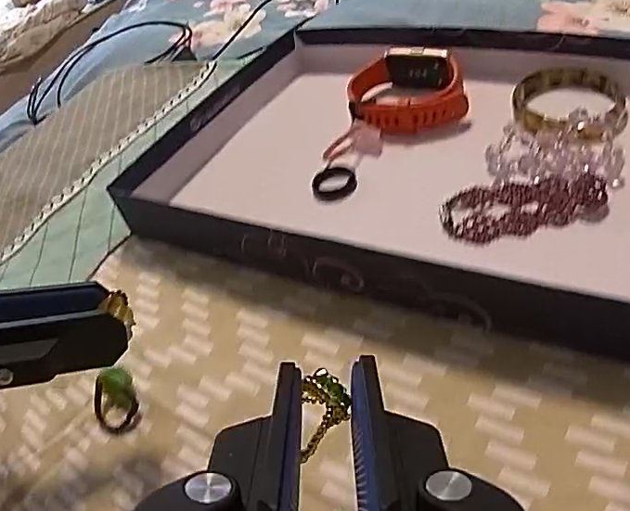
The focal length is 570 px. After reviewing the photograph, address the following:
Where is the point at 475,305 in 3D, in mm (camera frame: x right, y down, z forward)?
(55, 17, 189)

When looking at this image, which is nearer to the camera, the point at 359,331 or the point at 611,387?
the point at 611,387

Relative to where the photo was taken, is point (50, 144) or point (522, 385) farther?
point (50, 144)

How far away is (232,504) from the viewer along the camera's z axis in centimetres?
7.8

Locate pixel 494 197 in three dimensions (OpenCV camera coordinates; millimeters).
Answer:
(79, -26, 243)

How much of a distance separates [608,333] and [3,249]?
349mm

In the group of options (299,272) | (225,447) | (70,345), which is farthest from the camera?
(299,272)

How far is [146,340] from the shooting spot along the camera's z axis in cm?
24.2

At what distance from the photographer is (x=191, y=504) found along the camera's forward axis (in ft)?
0.252

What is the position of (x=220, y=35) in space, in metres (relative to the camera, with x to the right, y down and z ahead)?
(-0.146, -0.336, 0.820)

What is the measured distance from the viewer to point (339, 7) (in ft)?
2.063

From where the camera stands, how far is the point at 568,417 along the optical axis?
0.163 metres

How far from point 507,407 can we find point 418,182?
4.99 inches

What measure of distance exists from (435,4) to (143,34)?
1.812ft

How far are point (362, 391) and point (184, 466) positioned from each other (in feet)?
0.359

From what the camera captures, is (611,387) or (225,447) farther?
(611,387)

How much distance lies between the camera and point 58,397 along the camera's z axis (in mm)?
230

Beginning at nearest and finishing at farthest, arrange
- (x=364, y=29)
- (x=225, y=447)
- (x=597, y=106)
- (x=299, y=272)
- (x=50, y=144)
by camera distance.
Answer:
(x=225, y=447), (x=299, y=272), (x=597, y=106), (x=364, y=29), (x=50, y=144)

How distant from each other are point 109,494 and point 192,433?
0.040m

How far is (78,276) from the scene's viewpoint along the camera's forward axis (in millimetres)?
291

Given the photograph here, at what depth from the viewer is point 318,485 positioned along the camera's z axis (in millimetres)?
172

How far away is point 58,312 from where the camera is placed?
0.571 ft

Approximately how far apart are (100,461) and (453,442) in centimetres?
13.1
